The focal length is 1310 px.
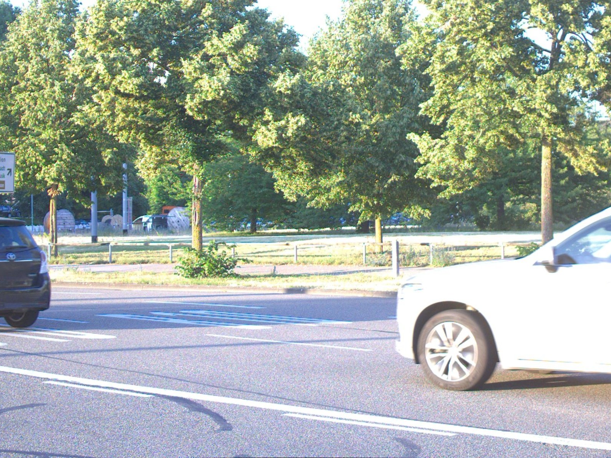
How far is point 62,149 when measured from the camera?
44542mm

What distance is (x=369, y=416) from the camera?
10.3m

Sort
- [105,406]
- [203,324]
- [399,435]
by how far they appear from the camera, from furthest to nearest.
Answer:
[203,324] > [105,406] > [399,435]

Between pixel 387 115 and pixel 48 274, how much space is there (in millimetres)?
24393

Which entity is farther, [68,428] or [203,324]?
[203,324]

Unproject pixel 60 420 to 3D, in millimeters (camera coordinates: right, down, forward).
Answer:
(-1856, 1444, 9909)

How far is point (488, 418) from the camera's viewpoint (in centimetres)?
1027

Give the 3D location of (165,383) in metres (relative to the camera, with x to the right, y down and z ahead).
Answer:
(-1.30, 1.43, 12.22)

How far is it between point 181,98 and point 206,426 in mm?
23414

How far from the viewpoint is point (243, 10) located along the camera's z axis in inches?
1355

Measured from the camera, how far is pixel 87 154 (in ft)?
145

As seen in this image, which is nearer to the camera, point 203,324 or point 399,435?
point 399,435

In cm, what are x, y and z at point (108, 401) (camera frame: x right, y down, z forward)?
(-165, 144, 1098)

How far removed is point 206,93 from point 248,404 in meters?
21.1

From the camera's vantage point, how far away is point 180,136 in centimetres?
3422

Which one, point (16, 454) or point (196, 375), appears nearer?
point (16, 454)

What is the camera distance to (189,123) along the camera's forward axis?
3350 cm

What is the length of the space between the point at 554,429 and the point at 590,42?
54.8ft

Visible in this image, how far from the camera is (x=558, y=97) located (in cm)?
2499

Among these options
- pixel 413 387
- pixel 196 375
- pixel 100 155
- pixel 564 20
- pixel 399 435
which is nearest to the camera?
pixel 399 435

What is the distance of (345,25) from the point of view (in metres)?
40.2

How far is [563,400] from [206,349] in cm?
547

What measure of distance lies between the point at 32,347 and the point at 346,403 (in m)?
5.90
